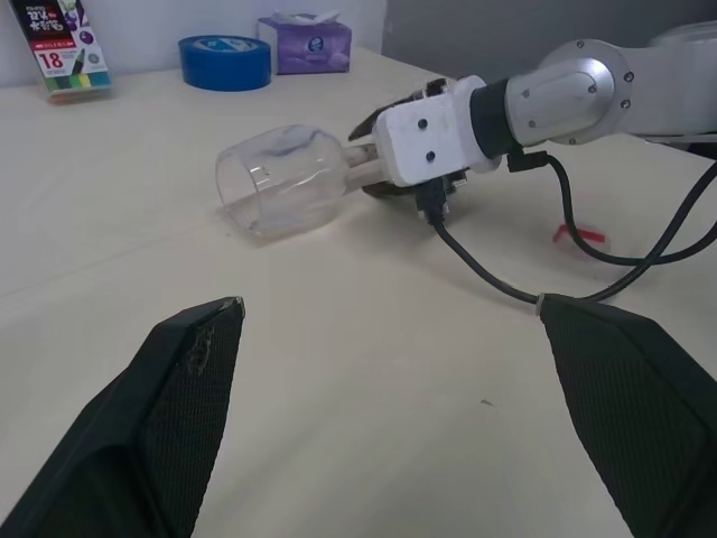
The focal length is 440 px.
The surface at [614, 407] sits 7.5 cm from the camera.
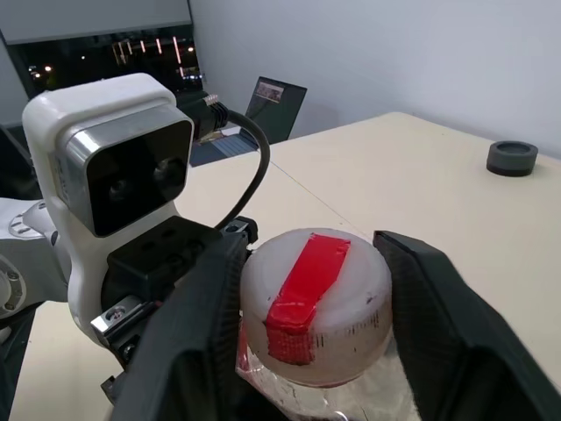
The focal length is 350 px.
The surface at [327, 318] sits 7.5 cm from the camera.
